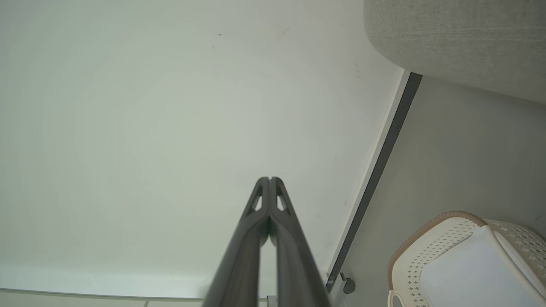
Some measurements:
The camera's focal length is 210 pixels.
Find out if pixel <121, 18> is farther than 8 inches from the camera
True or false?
True.

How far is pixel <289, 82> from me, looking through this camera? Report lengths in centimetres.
Approximately 59.5 centimetres.

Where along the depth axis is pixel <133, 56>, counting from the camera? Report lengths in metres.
Approximately 0.534 metres.

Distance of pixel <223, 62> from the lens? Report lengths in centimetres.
Approximately 55.7 centimetres.

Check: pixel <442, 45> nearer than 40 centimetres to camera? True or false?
True.

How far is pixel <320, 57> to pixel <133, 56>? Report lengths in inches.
Approximately 19.7 inches.

